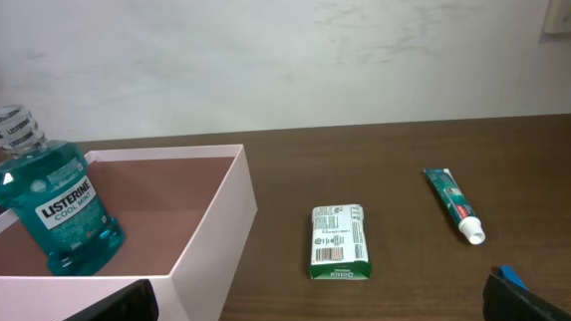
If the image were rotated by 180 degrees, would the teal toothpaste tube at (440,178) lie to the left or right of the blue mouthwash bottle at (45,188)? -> left
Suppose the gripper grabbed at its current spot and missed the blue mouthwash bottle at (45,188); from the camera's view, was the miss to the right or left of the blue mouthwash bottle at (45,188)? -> right
